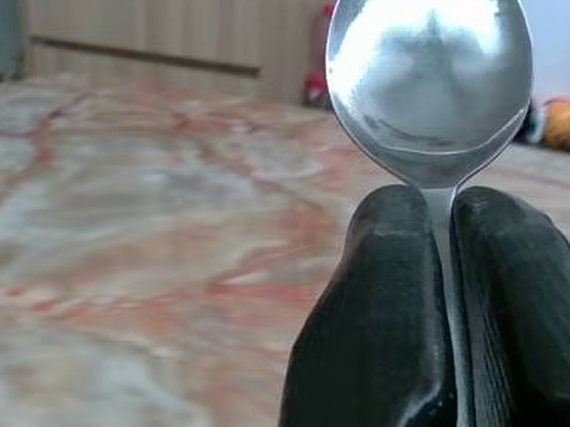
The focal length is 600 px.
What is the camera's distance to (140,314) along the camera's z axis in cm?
34.6

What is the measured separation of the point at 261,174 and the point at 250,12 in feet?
2.301

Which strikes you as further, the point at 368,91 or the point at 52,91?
the point at 52,91

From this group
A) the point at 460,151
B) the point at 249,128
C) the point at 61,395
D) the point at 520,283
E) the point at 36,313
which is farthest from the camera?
the point at 249,128

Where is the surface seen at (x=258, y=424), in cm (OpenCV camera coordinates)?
(-1.2, 9.4, 26.7)

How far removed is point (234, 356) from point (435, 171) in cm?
22.5

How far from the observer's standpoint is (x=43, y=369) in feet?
0.969

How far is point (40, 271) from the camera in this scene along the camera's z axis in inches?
15.13

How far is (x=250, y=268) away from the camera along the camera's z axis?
406mm

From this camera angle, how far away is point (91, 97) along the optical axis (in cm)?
87.0

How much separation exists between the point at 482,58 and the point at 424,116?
0.016 m

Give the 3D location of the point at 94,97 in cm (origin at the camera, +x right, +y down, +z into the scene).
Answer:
(-26.3, -16.1, 87.0)

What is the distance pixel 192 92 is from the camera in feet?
3.024

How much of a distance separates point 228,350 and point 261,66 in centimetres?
98.0

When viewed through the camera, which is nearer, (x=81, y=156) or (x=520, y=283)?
(x=520, y=283)

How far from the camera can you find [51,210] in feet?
1.557

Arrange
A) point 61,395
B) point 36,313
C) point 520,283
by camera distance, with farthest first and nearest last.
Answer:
point 36,313 → point 61,395 → point 520,283

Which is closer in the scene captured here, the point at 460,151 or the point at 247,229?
the point at 460,151

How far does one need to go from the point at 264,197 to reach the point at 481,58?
1.392 ft

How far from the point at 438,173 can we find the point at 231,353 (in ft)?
0.742

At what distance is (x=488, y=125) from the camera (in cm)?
11.3

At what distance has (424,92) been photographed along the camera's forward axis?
11.4cm

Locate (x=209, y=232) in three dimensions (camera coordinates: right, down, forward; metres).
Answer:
(-0.056, 0.014, 0.456)
